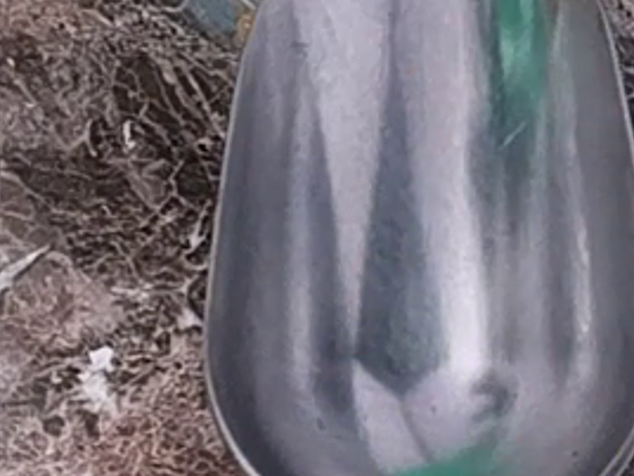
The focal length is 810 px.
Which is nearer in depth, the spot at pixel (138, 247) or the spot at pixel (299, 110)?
spot at pixel (299, 110)

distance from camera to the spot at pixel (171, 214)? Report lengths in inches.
8.1

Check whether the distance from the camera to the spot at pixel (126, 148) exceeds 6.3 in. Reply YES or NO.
YES

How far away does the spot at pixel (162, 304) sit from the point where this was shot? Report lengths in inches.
8.2

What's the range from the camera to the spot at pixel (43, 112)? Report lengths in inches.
7.6

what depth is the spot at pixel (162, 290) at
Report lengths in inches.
8.2

